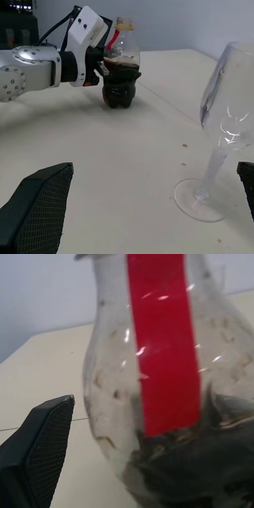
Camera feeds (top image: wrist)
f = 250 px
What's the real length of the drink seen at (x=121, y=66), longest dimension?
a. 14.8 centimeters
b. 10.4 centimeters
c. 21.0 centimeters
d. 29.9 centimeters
a
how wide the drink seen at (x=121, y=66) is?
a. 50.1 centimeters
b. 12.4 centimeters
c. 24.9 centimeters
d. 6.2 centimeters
d
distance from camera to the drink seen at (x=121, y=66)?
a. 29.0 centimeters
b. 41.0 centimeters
b
